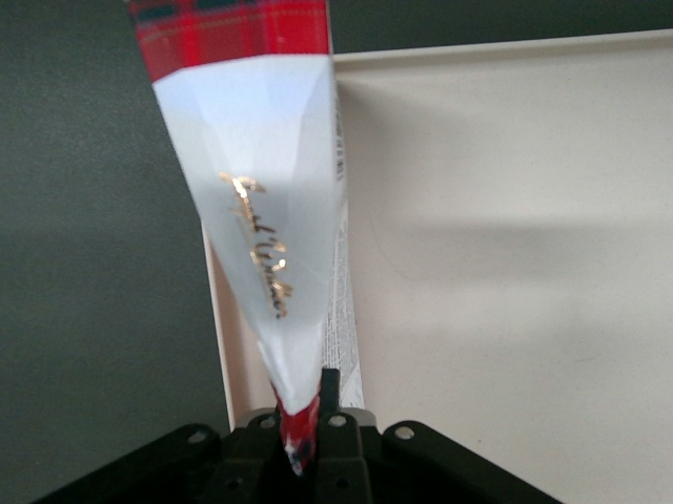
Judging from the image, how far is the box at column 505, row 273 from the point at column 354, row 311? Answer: My estimate is 81 mm.
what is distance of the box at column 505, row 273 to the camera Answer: It's about 211 mm away.
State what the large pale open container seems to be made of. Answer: It seems to be made of cardboard or a similar stiff paperboard.
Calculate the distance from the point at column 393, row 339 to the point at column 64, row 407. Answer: It comes to 183 mm.
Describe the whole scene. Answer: A black gripper at the bottom of the view holds the narrow end of a white and red plaid package with gold lettering. Behind it, a shallow off-white open box or tray sits on a dark grey-green surface.
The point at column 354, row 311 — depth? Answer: Roughly 214 mm from the viewpoint.
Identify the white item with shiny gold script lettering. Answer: It looks like a tapered package with a white middle and red plaid at its ends.
